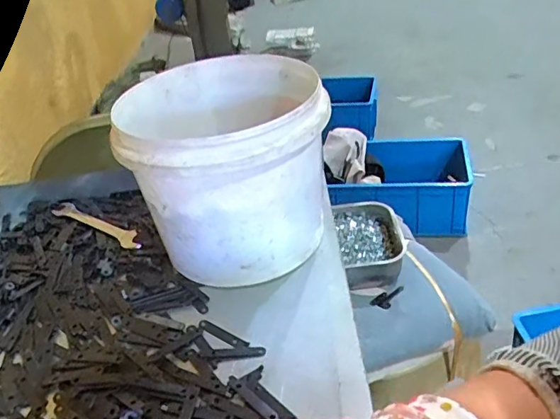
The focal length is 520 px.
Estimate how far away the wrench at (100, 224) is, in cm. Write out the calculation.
Edges: (53, 209), (141, 246)
Physical size across the view ≈ 10.5 cm
Apparent size = √((141 - 53)² + (246 - 209)²) = 95 px
Depth = focal length · physical size / apparent size = 520 · 10.5 / 95 = 57.5 cm
